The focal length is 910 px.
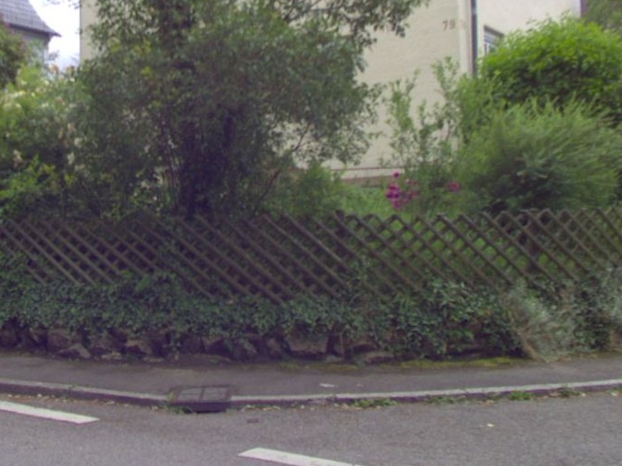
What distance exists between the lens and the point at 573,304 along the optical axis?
9.83 meters

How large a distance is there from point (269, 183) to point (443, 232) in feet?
7.22

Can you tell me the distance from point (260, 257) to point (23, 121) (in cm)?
355

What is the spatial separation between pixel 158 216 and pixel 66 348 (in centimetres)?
160

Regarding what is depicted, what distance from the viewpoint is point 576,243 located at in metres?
9.94

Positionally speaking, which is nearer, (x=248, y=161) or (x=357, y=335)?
(x=357, y=335)

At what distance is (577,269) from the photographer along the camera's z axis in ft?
32.8

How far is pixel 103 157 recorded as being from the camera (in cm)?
947

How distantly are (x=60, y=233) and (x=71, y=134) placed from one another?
4.89 ft

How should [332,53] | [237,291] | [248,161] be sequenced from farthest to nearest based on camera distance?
[248,161] > [237,291] > [332,53]

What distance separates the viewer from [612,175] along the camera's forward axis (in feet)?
37.4

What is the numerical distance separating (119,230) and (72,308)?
2.98 ft

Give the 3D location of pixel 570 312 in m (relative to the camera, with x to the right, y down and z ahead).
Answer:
(2.46, 0.75, 9.65)

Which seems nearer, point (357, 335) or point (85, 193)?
point (357, 335)

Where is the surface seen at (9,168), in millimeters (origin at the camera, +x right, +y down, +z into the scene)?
(-3480, -725, 10173)

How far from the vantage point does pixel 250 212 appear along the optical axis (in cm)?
1073

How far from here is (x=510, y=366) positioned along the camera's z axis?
881 cm

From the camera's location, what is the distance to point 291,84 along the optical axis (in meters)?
8.75

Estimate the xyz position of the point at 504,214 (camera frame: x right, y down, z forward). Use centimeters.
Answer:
(190, -18, 989)

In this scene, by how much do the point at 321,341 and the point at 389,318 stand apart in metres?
0.70

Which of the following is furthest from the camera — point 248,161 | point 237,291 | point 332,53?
point 248,161

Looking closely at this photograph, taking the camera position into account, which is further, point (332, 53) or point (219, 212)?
point (219, 212)

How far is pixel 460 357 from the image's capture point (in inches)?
365
